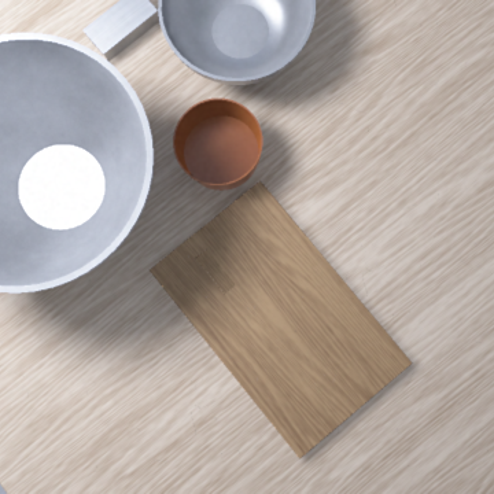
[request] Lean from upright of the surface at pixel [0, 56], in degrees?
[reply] 16°
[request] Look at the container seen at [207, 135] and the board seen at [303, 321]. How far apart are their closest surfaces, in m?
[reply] 0.008 meters
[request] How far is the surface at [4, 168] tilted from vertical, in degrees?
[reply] 44°
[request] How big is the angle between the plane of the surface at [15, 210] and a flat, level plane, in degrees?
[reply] 44°
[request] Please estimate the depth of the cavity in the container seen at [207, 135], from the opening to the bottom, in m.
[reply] 0.035 meters
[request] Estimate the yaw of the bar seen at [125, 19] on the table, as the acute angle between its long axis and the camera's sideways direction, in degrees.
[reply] 40°
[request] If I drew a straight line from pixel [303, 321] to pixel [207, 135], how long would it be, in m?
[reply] 0.196 meters
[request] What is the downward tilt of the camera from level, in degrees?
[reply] 82°
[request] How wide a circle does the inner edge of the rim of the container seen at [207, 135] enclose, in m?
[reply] 0.077 meters
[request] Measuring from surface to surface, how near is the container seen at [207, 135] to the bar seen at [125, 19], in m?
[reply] 0.102 meters
